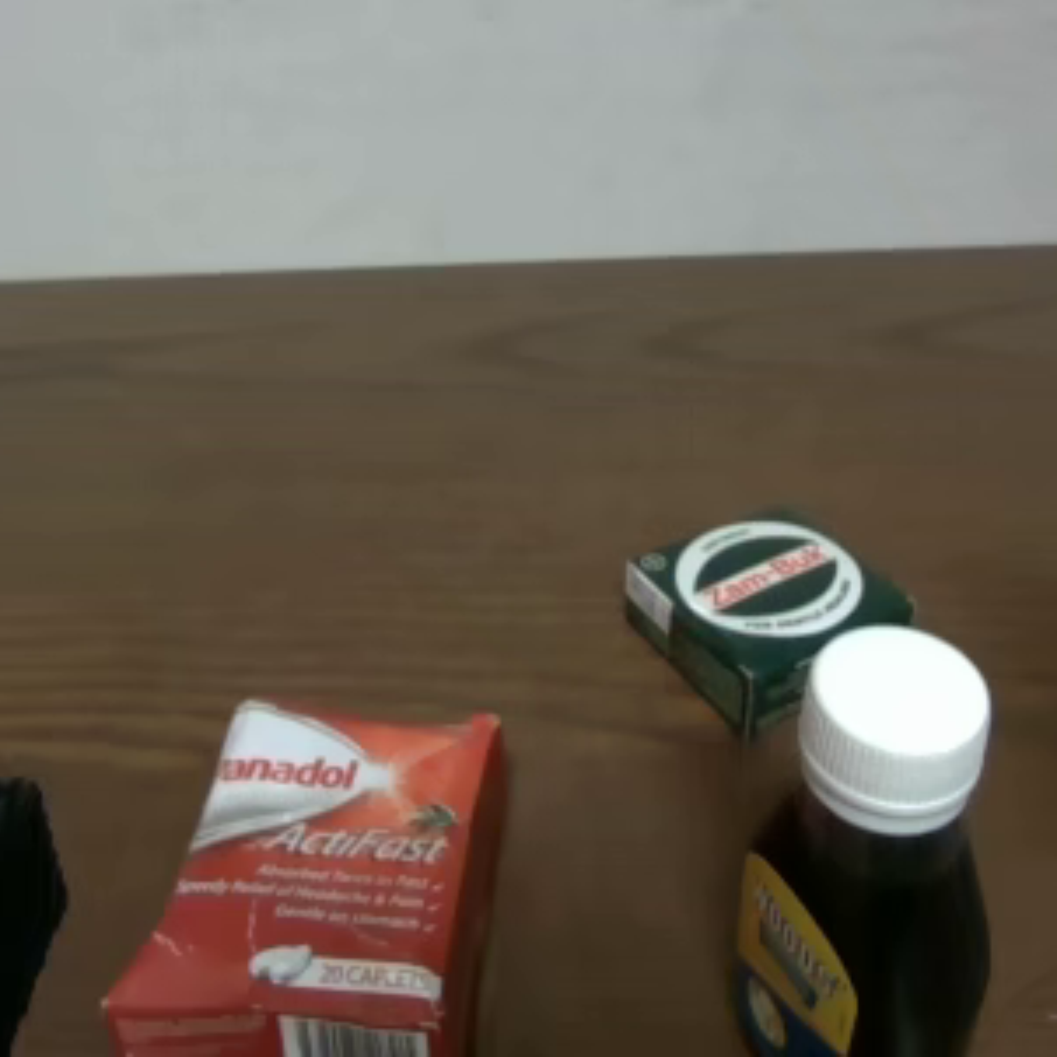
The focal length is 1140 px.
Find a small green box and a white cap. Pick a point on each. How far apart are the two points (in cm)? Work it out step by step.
Small green box: pixel (747, 596), depth ≈ 34.1 cm
White cap: pixel (894, 722), depth ≈ 18.1 cm
Gap in the image plane ≈ 0.4 cm
Depth gap = 34.1 - 18.1 = 16.0 cm
Distance = √(gap in the image plane² + depth gap²) = √(0.4² + 16.0²) = 16.0 cm
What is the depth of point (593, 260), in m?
0.628
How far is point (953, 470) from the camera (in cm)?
43.9
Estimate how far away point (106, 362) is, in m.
0.550
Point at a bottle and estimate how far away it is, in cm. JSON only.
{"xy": [862, 946], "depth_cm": 19.8}
